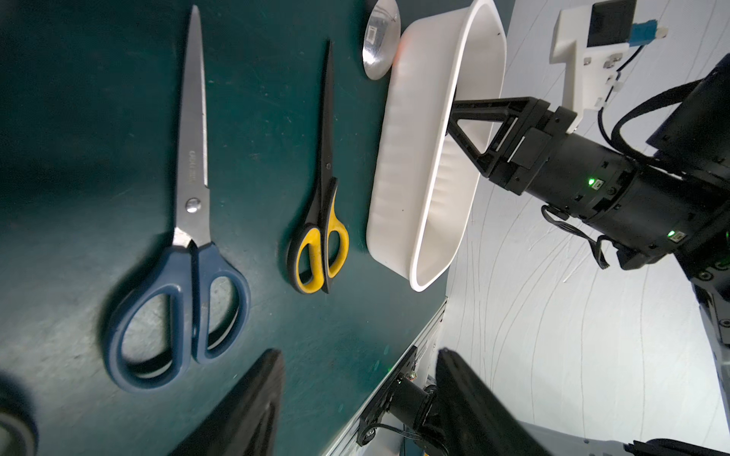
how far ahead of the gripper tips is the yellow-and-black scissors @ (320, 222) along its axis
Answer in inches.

4.4 in

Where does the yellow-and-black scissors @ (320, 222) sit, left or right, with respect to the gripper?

left

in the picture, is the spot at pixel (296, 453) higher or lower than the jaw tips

lower

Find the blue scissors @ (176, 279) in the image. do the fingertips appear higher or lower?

lower

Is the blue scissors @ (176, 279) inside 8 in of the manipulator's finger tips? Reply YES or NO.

YES

